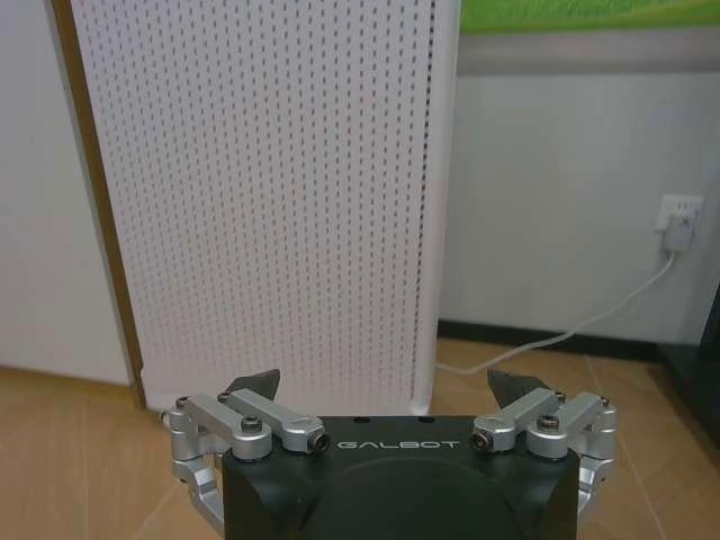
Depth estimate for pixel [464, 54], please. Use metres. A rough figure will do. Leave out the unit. 0.96
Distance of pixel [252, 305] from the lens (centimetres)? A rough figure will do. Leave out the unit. 73
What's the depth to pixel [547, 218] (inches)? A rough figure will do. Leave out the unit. 41
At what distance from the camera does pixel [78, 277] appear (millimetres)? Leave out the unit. 827
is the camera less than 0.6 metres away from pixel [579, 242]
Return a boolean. False
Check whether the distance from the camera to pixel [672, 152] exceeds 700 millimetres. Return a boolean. True
